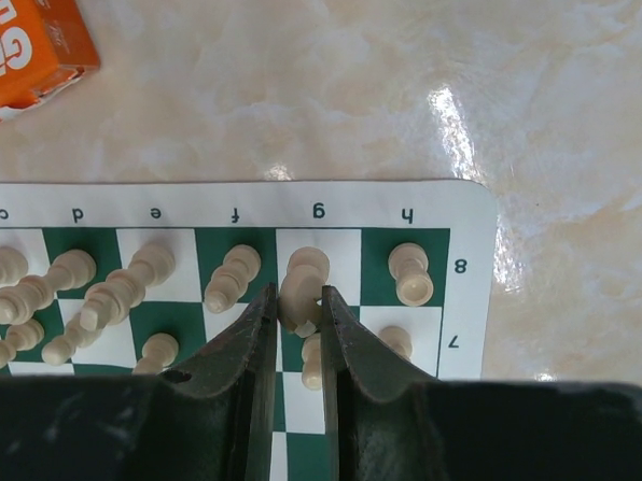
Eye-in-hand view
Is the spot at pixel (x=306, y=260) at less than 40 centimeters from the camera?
yep

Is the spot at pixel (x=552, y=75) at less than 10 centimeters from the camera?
nope

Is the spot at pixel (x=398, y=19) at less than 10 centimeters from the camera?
nope

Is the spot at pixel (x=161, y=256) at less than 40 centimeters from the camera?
yep

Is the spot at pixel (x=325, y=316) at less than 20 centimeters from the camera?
yep

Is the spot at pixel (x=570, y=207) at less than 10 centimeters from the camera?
nope

